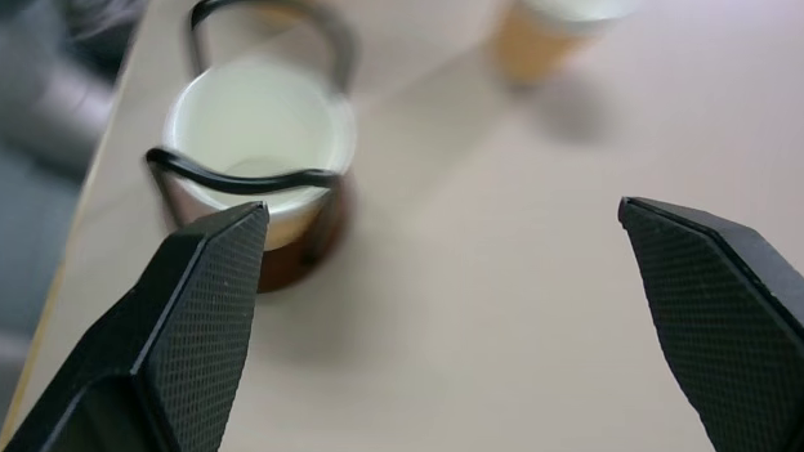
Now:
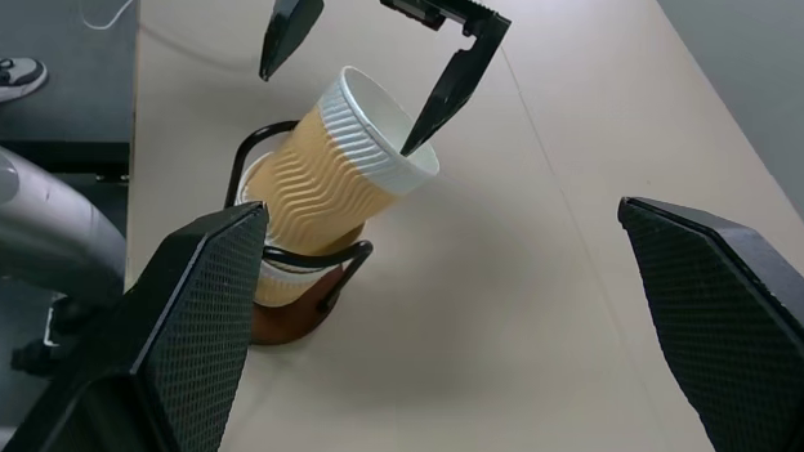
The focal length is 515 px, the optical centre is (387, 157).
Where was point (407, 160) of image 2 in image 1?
moved
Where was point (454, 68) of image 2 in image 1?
moved
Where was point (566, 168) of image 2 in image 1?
[687, 141]
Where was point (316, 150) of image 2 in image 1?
moved
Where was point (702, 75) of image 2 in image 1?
out of view
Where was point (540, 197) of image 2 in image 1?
[641, 172]
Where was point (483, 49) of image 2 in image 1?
moved
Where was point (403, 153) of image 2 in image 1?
moved
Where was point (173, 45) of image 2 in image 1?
out of view
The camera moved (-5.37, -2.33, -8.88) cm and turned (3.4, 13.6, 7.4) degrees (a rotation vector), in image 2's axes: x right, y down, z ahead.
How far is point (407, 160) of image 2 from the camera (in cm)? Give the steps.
In image 1: it moved, so can't triangulate
Depth by eye: about 24.7 cm
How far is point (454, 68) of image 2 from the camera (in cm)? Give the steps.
In image 1: it moved, so can't triangulate
Depth by eye: about 24.7 cm
